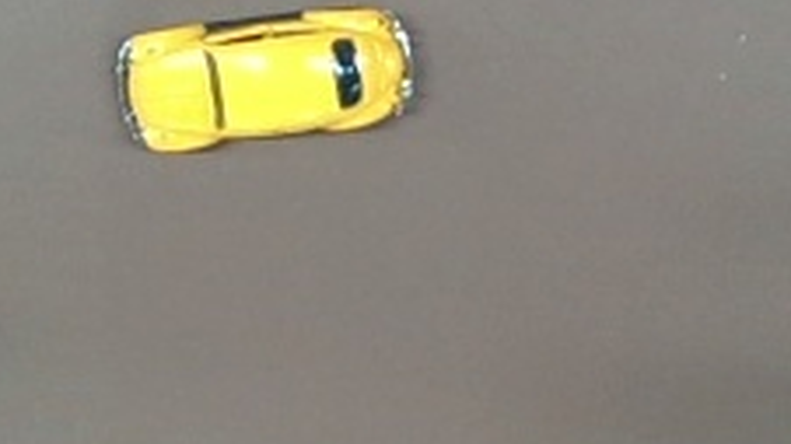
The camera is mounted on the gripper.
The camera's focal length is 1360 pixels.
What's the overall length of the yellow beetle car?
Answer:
My estimate is 0.111 m.
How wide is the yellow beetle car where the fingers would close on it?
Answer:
Around 0.044 m, I'd say.
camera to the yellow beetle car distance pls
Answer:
It's 0.502 m away.
